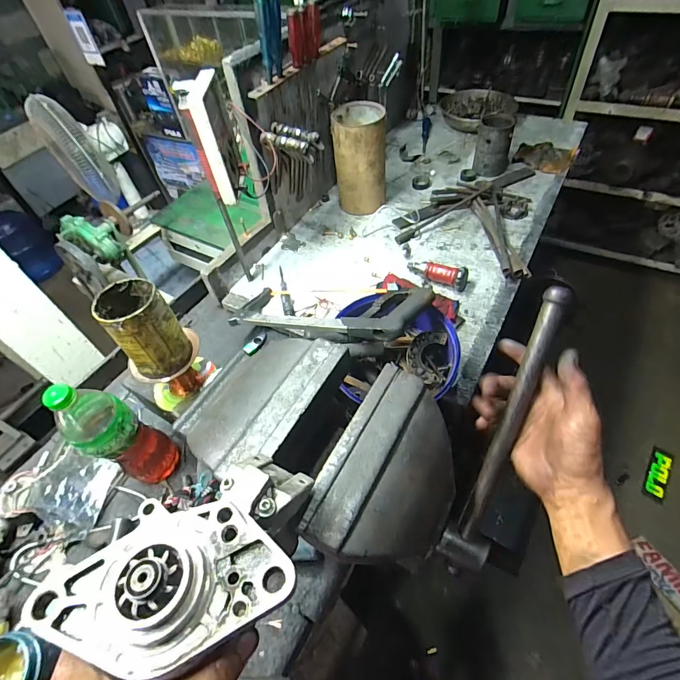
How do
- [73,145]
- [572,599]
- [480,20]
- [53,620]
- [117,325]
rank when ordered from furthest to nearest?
1. [480,20]
2. [73,145]
3. [117,325]
4. [572,599]
5. [53,620]

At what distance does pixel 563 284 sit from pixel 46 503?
6.733 ft

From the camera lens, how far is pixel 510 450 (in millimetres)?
433

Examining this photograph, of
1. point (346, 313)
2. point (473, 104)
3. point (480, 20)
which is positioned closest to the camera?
point (346, 313)

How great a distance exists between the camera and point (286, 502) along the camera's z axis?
317 mm

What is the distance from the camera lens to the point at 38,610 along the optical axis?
0.820ft

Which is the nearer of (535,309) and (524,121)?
(524,121)

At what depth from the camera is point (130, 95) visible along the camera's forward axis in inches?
68.27

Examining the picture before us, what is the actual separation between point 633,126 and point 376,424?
83.21 inches

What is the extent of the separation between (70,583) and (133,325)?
27.2cm

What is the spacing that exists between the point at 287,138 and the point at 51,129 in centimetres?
125.7

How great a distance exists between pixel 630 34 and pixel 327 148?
4.817 ft

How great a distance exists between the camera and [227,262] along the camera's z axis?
0.884m

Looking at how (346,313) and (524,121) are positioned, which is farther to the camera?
(524,121)

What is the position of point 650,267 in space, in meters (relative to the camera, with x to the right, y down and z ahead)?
(1.663, -0.389, 2.053)

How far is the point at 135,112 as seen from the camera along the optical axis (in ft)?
5.810

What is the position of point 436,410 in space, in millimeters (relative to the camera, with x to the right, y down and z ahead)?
(107, 77, 427)

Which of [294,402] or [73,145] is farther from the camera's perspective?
[73,145]

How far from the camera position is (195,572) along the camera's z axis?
0.244m

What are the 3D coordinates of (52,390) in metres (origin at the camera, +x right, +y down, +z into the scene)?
(-0.349, 0.061, 0.478)

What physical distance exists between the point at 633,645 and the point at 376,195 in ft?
3.129

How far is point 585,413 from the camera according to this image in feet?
1.159

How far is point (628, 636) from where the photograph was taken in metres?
0.310
